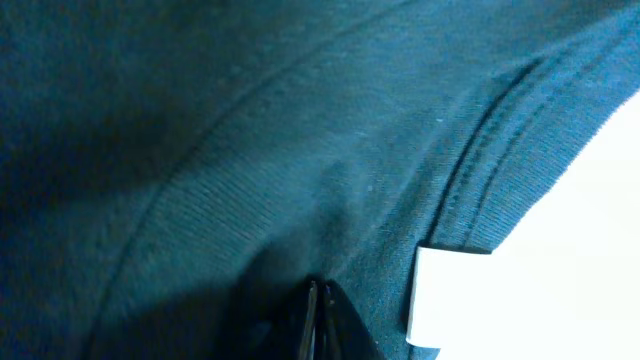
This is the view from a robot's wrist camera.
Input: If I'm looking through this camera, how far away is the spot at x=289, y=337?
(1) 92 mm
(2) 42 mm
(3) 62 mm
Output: 3
